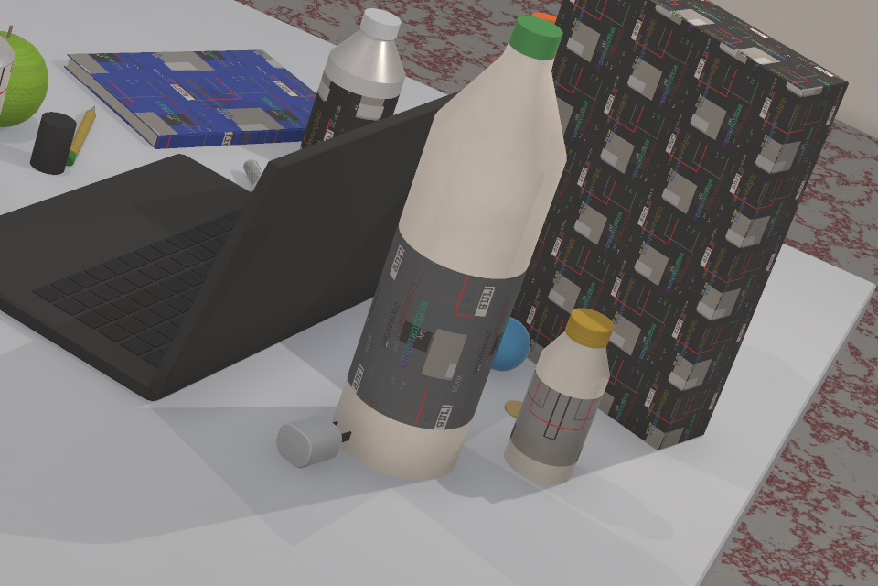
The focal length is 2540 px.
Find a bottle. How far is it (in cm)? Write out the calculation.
Position in the image: (456, 264)
Endpoints: (387, 473), (540, 19)
Size in pixels = √((540 - 387)² + (473 - 19)²) = 479 px
True size ≈ 31.6 cm
Distance from the camera = focal length × true size / size in pixels = 2540 × 31.6 / 479 = 167.6 cm
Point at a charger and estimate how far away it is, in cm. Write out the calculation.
Position in the image: (310, 440)
Endpoints: (278, 450), (339, 432)
Size in pixels = √((339 - 278)² + (450 - 432)²) = 64 px
True size ≈ 4.1 cm
Distance from the camera = focal length × true size / size in pixels = 2540 × 4.1 / 64 = 162.7 cm
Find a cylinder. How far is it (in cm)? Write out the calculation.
Position in the image: (53, 143)
Endpoints: (45, 172), (60, 113)
Size in pixels = √((60 - 45)² + (172 - 113)²) = 61 px
True size ≈ 4.5 cm
Distance from the camera = focal length × true size / size in pixels = 2540 × 4.5 / 61 = 187.4 cm
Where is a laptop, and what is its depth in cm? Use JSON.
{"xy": [169, 232], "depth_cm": 184.9}
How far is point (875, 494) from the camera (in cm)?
380.7
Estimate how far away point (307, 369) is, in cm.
175.7
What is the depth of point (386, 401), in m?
1.646
